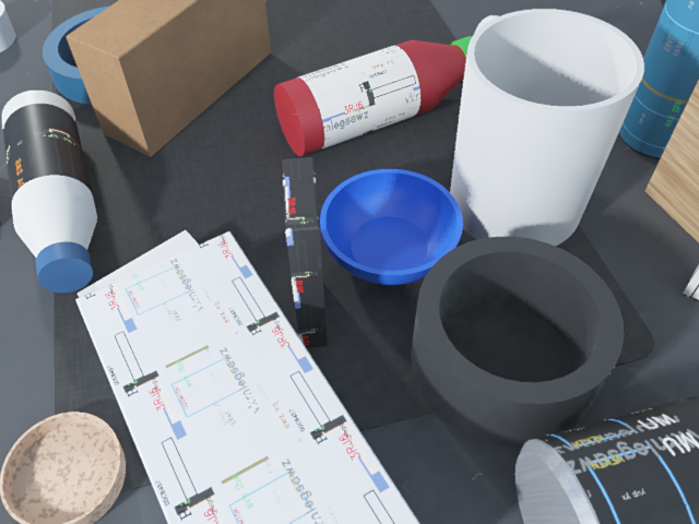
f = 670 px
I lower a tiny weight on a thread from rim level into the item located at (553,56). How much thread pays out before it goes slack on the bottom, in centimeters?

10.2 cm

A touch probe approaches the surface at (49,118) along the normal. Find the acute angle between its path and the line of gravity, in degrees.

29 degrees

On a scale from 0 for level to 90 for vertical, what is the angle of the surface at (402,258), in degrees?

0 degrees

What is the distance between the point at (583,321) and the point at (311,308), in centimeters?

13.9 cm

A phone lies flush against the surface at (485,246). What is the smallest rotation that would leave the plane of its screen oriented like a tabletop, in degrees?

0 degrees

